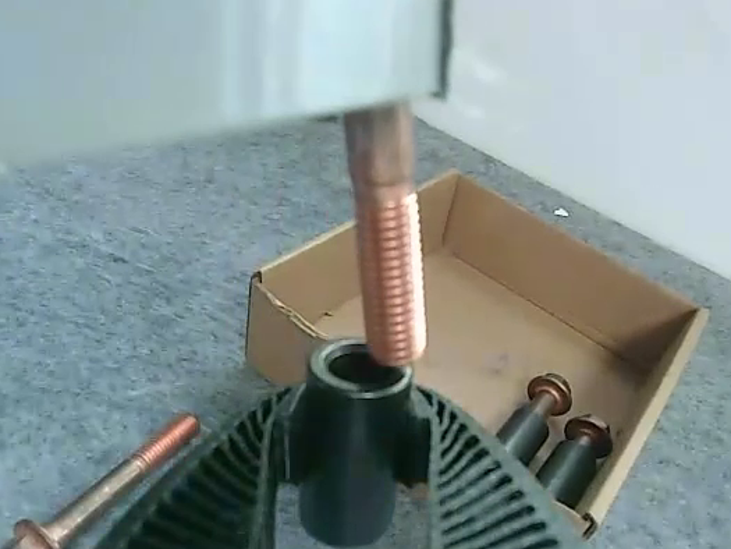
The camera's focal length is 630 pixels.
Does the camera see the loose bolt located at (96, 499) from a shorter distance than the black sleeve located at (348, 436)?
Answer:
no
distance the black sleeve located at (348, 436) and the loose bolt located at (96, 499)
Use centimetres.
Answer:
~14.4 centimetres
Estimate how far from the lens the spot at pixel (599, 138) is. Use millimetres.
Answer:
~453 millimetres
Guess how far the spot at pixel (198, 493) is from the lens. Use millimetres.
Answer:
~91 millimetres
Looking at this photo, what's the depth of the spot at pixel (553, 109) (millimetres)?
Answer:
~467 millimetres
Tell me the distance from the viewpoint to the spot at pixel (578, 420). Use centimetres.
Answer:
~27.0 centimetres
